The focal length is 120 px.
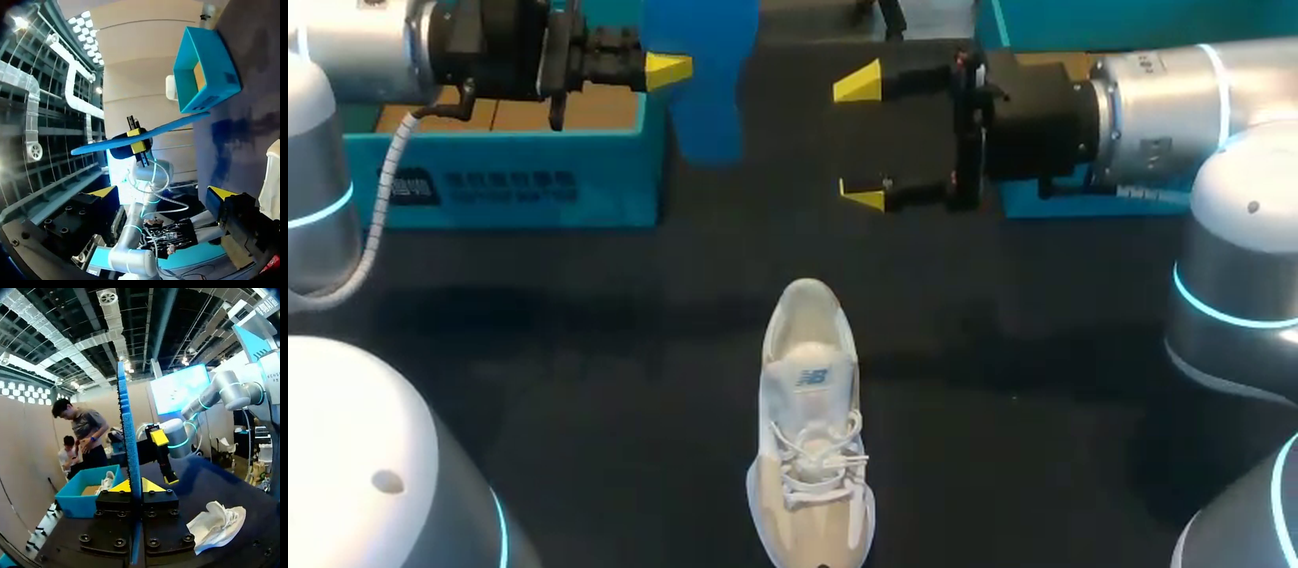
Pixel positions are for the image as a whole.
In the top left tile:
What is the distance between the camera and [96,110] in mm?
5853

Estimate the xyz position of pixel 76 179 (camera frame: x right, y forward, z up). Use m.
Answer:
(-3.270, 5.333, -1.881)

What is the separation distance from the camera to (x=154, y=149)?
6.549 feet

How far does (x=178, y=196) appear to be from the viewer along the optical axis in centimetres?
192.1

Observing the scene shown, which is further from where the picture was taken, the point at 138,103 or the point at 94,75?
the point at 94,75

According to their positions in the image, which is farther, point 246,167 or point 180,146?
point 180,146

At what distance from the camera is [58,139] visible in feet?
14.668

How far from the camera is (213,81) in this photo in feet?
0.928

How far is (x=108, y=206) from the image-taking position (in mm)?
89

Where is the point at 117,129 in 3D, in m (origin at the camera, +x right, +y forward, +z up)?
(-0.395, 2.064, 0.182)

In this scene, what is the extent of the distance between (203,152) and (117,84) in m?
1.881

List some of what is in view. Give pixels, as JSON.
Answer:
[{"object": "insole", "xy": [143, 135]}]

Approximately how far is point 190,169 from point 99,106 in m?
5.565

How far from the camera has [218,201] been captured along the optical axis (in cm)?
7.3

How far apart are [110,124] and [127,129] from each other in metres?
0.315

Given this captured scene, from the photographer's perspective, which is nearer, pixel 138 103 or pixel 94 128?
pixel 138 103

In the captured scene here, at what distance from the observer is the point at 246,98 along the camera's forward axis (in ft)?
0.857

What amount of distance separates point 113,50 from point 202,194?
2.409 meters
